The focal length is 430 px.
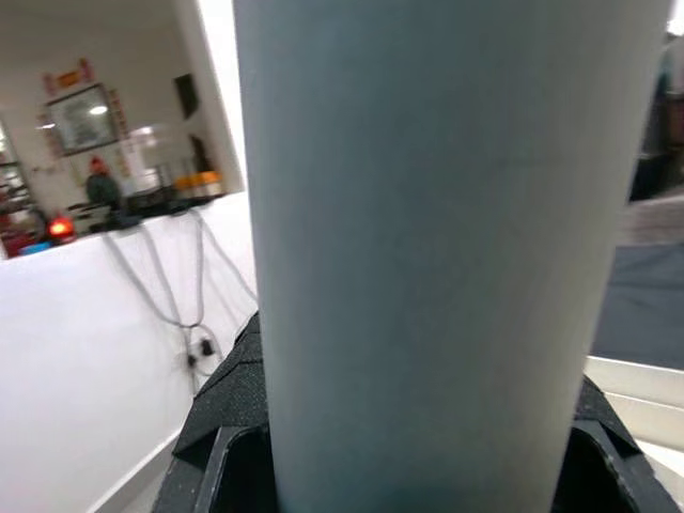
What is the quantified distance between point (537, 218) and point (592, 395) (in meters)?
0.042

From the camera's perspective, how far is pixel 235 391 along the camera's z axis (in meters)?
0.067

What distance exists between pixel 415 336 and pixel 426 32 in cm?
3.4

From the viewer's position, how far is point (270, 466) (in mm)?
63

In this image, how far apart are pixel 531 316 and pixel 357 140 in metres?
0.030

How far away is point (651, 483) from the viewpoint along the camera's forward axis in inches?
2.45

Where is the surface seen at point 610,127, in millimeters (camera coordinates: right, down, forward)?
(30, -14, 48)

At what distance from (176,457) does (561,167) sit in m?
0.064

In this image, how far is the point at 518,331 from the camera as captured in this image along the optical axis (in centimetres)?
5.3

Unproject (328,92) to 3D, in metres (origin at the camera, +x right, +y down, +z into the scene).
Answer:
(-0.002, -0.018, 0.048)

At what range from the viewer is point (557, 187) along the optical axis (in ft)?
0.160

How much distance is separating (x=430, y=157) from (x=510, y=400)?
34mm

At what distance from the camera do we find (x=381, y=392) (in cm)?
5.6

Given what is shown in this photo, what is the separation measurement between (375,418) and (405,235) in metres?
0.026

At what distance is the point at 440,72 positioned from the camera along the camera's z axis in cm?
4.5

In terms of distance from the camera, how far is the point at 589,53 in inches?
1.79

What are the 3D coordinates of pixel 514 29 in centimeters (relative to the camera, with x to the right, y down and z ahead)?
(1.8, -2.3, 4.4)

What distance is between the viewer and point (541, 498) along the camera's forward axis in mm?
67
